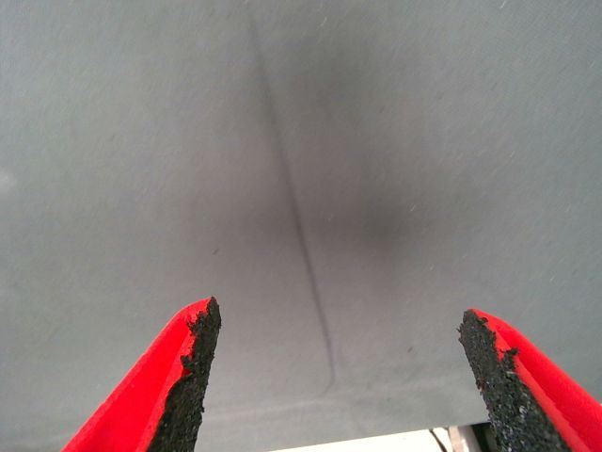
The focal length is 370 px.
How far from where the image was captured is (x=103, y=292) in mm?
194

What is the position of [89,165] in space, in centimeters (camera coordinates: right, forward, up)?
(-9.7, 16.2, 2.9)

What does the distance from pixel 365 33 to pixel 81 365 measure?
0.239 meters

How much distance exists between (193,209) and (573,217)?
0.189m

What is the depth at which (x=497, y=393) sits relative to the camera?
78mm

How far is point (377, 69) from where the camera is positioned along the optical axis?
14.8 centimetres

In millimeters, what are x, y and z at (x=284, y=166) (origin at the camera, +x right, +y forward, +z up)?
(-10, 165, 29)

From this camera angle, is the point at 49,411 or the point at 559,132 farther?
the point at 49,411

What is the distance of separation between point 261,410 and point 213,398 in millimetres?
32

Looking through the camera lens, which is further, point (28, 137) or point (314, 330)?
point (314, 330)

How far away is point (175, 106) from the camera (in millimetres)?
152

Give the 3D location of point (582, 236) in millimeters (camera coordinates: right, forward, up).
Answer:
(144, 189, -4)

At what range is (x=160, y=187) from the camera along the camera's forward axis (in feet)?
0.552

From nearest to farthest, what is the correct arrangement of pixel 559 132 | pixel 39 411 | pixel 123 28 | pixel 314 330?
pixel 123 28 → pixel 559 132 → pixel 314 330 → pixel 39 411

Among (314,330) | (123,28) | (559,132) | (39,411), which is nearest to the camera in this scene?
(123,28)

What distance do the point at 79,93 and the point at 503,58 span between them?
0.174 metres

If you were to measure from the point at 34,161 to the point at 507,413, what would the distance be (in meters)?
0.196

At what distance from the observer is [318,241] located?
0.184 meters

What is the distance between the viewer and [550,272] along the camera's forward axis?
0.199 meters

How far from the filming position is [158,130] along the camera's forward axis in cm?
15.6

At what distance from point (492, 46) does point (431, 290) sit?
4.77 inches

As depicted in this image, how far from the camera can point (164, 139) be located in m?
0.158
